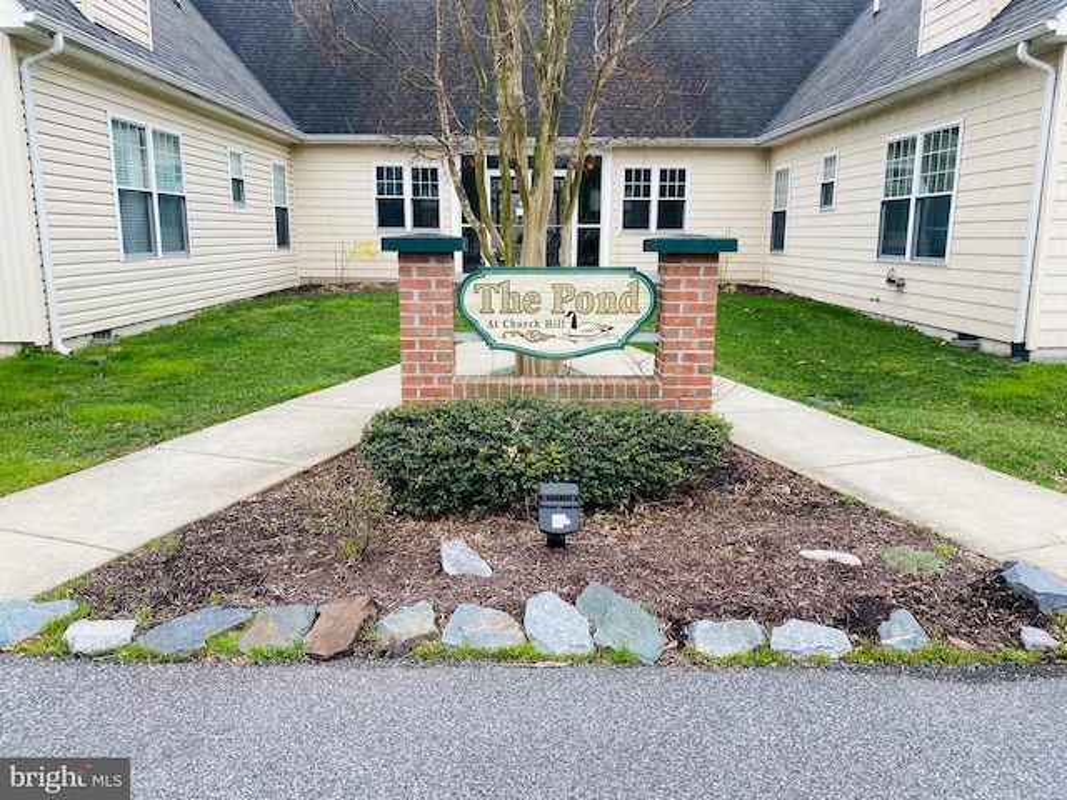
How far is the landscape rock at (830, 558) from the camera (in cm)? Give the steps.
Endpoints: (799, 552), (861, 561)
Real span ≈ 28.1 cm
Apparent span = √((861 - 799)² + (561 - 552)²) = 63 px
Focal length ≈ 770 px
Distance from the camera = focal length · real span / apparent span = 770 · 28.1 / 63 = 343.4 cm
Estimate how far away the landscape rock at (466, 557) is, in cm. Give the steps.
Endpoints: (441, 564), (490, 567)
Real span ≈ 21.8 cm
Apparent span = √((490 - 441)² + (567 - 564)²) = 49 px
Distance from the camera = focal length · real span / apparent span = 770 · 21.8 / 49 = 342.6 cm
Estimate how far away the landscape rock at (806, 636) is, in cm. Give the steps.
Endpoints: (770, 632), (852, 648)
Real span ≈ 29.8 cm
Apparent span = √((852 - 770)² + (648 - 632)²) = 84 px
Distance from the camera = focal length · real span / apparent span = 770 · 29.8 / 84 = 273.2 cm
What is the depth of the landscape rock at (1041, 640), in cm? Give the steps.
Endpoints: (1020, 639), (1058, 641)
Real span ≈ 13.7 cm
Apparent span = √((1058 - 1020)² + (641 - 639)²) = 38 px
Distance from the camera = focal length · real span / apparent span = 770 · 13.7 / 38 = 277.6 cm
